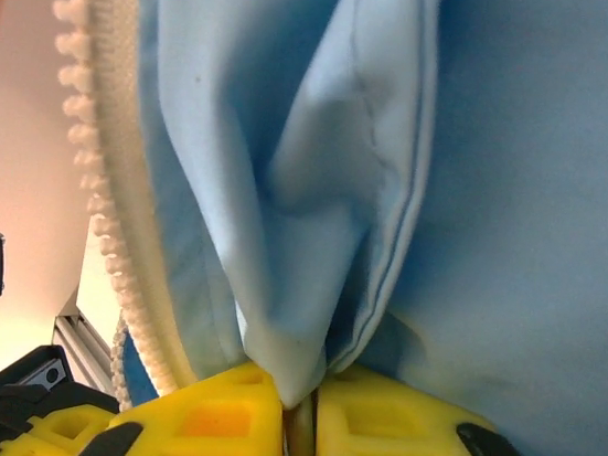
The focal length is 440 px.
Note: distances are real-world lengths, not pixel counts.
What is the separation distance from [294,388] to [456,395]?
2.6 centimetres

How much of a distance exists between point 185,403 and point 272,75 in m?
0.055

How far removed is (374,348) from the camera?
0.079 meters

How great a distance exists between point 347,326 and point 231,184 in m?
0.031

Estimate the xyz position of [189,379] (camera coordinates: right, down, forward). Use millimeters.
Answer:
(-23, 31, 88)

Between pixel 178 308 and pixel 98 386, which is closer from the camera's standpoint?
pixel 178 308

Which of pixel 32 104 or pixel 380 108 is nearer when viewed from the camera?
pixel 380 108

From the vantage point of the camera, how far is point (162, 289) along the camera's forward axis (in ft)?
0.274

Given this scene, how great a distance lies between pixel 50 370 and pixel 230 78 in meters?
0.182

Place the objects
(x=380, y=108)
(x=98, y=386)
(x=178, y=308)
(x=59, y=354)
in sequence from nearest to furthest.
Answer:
1. (x=380, y=108)
2. (x=178, y=308)
3. (x=59, y=354)
4. (x=98, y=386)

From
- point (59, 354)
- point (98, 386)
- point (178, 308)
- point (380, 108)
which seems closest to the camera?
point (380, 108)

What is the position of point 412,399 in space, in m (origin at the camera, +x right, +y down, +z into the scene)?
(0.018, 0.028, 0.072)

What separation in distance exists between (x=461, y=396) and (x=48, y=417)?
141 mm

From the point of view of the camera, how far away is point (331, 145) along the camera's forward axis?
6.6 centimetres

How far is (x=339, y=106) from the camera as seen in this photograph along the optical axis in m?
0.063

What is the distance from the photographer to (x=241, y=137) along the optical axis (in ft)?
0.225

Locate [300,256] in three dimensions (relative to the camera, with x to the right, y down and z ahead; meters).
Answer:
(-0.001, 0.005, 0.070)

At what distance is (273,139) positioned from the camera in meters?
0.072

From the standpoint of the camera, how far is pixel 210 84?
64mm

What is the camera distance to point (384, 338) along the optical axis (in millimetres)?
78

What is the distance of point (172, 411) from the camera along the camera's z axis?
68 mm

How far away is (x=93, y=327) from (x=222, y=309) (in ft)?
1.703
